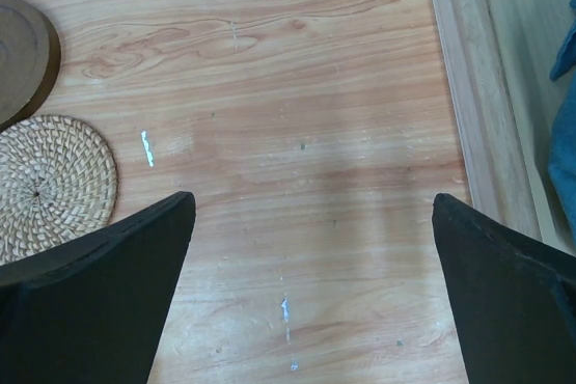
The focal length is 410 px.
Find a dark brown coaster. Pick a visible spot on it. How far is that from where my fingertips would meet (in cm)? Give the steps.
Where the fingertips would meet: at (311, 204), depth ≈ 14.9 cm
Dark brown coaster: at (28, 36), depth ≈ 29.0 cm
Ahead = object depth − fingertip depth = 29.0 − 14.9 = 14.1 cm
Right of the fingertips ≈ -21.2 cm
Down from the fingertips ≈ -10.2 cm
Total distance = √(ahead² + right² + down²) = √(14.1² + (-21.2)² + (-10.2)²) = 27.4 cm
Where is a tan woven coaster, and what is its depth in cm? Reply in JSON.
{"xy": [58, 174], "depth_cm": 27.5}
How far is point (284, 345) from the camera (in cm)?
24.5
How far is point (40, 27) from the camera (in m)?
0.29
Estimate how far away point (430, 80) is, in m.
0.27
